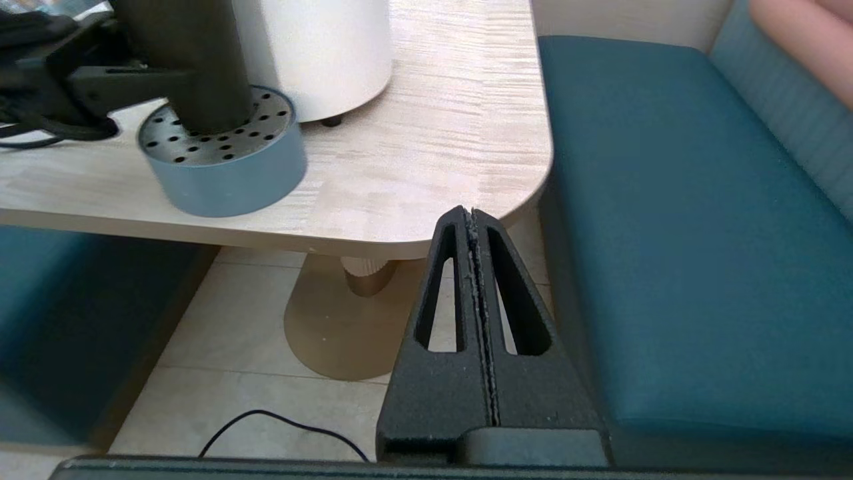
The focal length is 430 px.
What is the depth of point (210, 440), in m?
0.915
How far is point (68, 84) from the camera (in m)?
0.271
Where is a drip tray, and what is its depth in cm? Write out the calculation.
Position in the image: (226, 167)
Endpoints: (152, 171), (302, 138)
Apparent size = √((302 − 152)² + (171 − 138)²) = 154 px
Actual size ≈ 11.3 cm
Depth = focal length × actual size / apparent size = 430 × 11.3 / 154 = 31.6 cm
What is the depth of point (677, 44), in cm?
129.9
